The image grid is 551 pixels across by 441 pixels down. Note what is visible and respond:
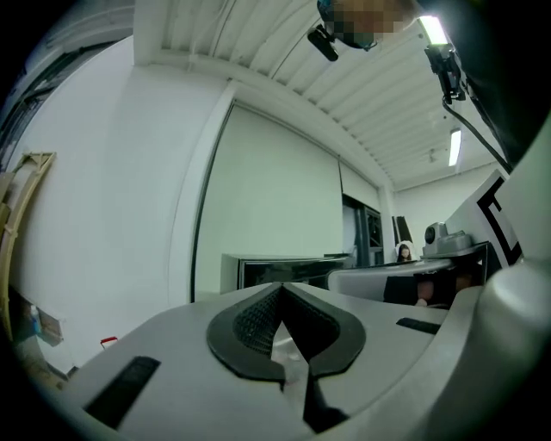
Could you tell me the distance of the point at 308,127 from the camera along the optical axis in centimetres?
152.4

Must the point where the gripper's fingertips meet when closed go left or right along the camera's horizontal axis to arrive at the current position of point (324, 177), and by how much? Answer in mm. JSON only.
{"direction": "right", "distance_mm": 635}

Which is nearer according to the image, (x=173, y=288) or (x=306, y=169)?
(x=173, y=288)

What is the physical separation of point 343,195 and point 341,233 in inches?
26.39

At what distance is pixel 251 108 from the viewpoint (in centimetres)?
123.5

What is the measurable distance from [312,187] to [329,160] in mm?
723

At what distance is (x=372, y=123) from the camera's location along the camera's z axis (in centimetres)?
154.1

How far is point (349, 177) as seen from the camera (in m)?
2.097

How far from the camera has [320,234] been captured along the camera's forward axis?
1.454m

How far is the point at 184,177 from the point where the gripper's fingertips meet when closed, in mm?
871

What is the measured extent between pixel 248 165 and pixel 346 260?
107.3 cm

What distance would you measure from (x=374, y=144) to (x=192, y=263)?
126.02 inches

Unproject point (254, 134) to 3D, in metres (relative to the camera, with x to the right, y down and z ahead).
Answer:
(-0.239, -0.887, 1.207)

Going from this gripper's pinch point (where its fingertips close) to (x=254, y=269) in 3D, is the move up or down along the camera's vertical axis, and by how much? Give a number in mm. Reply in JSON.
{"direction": "down", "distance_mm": 42}

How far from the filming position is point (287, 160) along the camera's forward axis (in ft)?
4.514

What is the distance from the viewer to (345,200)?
2.158 meters

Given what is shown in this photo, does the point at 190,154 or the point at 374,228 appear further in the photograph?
the point at 374,228

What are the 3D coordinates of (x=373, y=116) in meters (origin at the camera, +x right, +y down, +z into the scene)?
(1.477, -1.591, 1.416)

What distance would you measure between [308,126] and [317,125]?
0.116 metres

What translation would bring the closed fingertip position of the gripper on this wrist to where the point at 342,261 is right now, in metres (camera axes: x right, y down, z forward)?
(0.192, 0.076, 0.258)

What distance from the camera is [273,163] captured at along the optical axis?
126.8 centimetres

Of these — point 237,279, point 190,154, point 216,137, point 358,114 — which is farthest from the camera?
point 358,114

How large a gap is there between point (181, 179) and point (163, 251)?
0.431 metres

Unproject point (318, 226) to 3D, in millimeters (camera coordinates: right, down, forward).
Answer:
(468, 74, 1456)

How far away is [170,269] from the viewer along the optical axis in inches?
21.79

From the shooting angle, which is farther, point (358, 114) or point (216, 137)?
point (358, 114)

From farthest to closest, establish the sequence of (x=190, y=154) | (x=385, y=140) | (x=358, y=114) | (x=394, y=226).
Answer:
(x=394, y=226) > (x=385, y=140) > (x=358, y=114) > (x=190, y=154)
